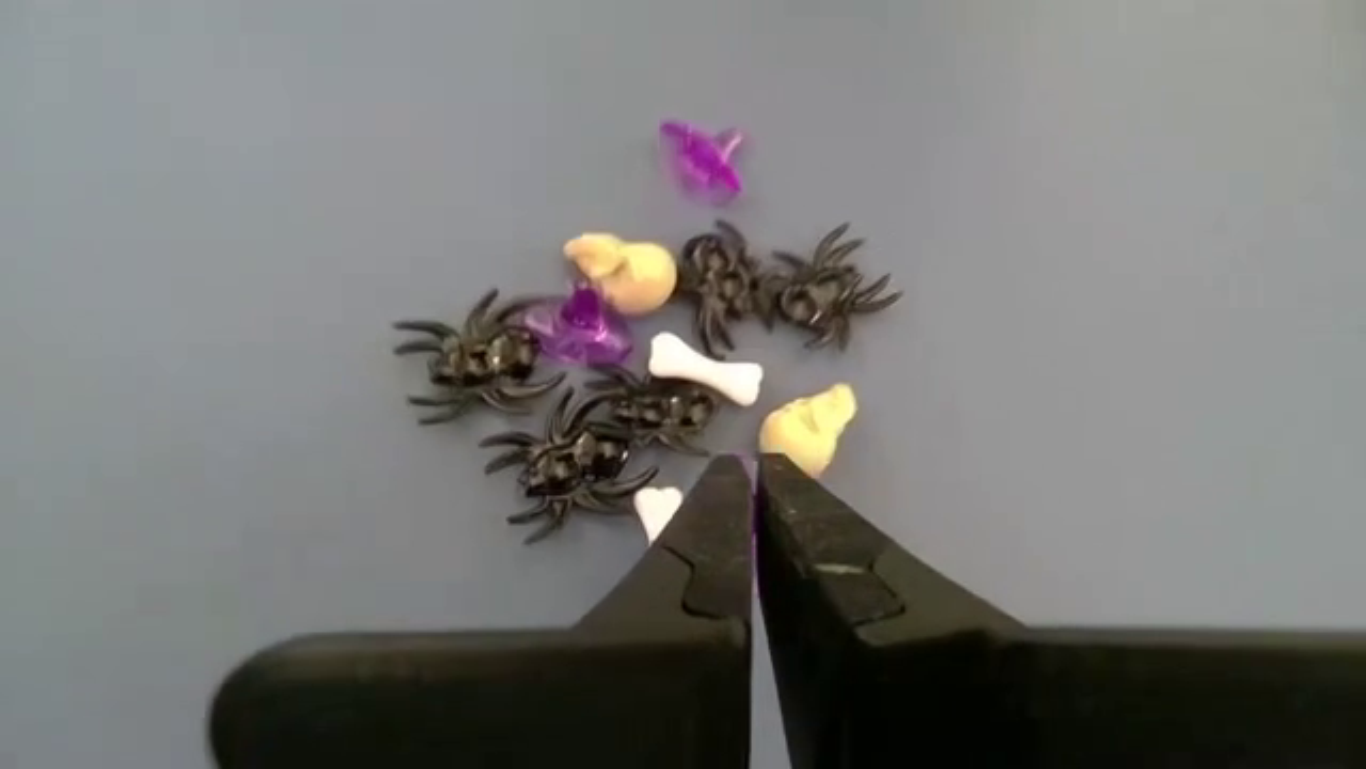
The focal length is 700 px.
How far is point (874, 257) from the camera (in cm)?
17.1
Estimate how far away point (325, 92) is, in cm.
15.7
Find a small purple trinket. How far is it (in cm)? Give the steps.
Position in the image: (699, 150)
Edges: (701, 131), (701, 197)
Size in the image = 197 - 131 = 66 px
Actual size ≈ 1.5 cm
Depth = focal length × actual size / size in the image = 700 × 1.5 / 66 = 15.9 cm
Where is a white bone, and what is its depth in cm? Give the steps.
Position in the image: (675, 362)
Edges: (651, 350), (759, 388)
Size in the image = √((759 - 651)² + (388 - 350)²) = 114 px
Actual size ≈ 2.5 cm
Depth = focal length × actual size / size in the image = 700 × 2.5 / 114 = 15.4 cm
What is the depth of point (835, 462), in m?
0.150
